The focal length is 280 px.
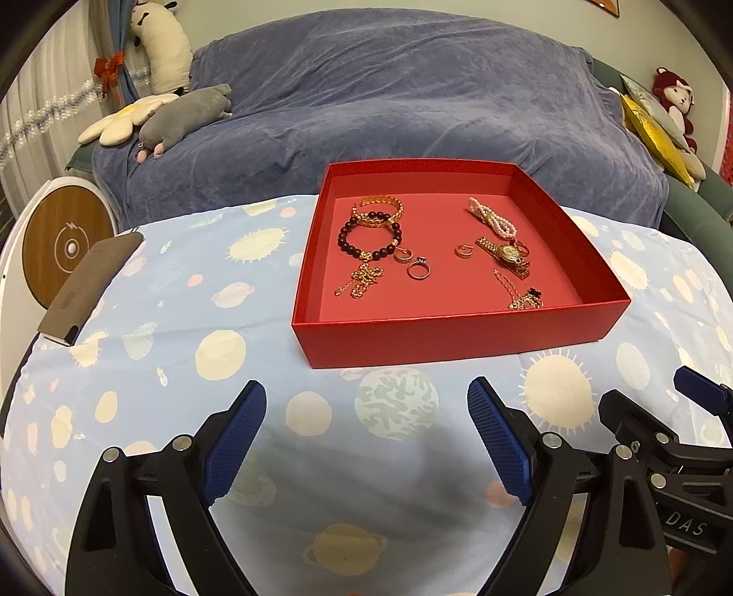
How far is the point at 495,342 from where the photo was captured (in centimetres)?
17.0

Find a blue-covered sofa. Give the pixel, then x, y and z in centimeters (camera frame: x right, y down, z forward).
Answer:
[390, 101], at (7.2, -68.3, 75.7)

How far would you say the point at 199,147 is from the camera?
67.0cm

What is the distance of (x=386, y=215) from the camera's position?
10.98 inches

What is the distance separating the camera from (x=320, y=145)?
655 mm

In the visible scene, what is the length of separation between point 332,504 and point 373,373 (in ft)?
0.287

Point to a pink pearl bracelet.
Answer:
(493, 218)

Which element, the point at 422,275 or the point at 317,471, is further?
the point at 422,275

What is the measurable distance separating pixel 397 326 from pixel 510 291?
0.127 metres

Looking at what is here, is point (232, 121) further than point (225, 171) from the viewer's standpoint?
Yes

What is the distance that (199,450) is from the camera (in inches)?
2.68

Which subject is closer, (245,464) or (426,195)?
(245,464)

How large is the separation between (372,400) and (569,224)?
0.237 meters

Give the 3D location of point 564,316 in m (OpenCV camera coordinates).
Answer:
(0.126, 0.005, 0.151)

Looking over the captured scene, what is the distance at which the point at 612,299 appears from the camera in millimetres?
163

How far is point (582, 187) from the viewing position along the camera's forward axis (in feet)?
2.059

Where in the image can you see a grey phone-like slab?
(92, 284)

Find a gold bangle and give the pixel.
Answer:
(380, 209)

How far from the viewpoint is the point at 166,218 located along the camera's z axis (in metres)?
0.768

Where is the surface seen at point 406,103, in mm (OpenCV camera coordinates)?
(122, -652, 731)

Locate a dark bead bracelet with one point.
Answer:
(367, 239)

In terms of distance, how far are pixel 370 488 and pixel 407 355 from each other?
84 mm

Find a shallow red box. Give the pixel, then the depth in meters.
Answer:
(458, 335), 0.162 meters
